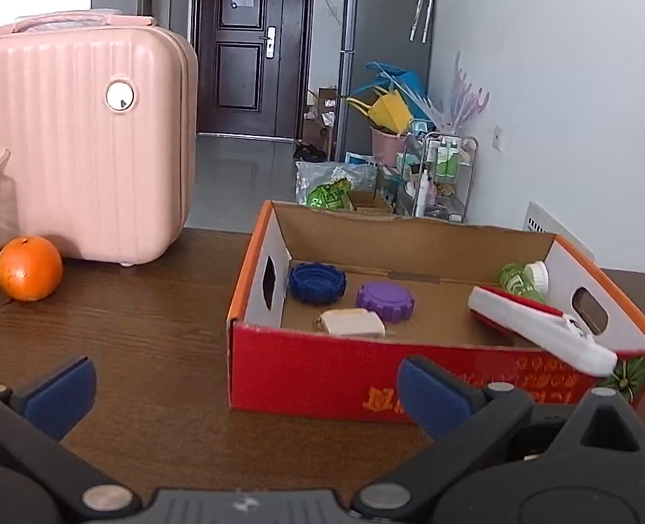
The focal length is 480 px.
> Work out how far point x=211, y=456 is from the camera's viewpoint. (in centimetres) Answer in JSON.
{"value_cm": 26.2}
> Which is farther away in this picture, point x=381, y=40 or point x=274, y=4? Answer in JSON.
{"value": "point x=274, y=4"}
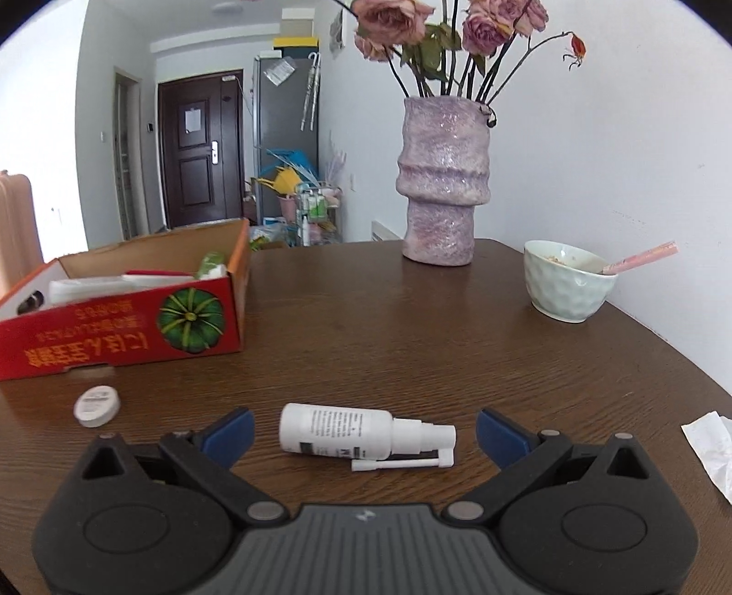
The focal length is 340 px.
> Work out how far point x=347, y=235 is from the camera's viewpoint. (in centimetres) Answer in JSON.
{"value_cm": 192.0}
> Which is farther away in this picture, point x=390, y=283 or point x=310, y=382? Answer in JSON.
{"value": "point x=390, y=283"}
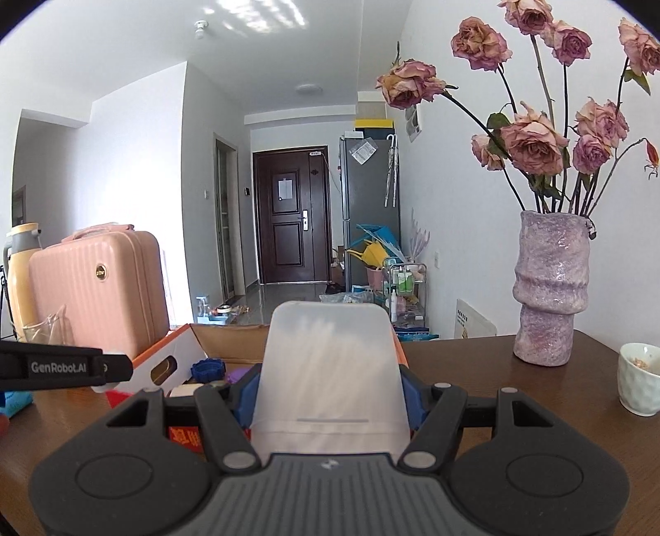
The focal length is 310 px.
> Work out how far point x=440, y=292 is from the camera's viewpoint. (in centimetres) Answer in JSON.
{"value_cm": 168.7}
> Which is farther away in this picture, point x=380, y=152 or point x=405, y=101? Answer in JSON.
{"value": "point x=380, y=152"}
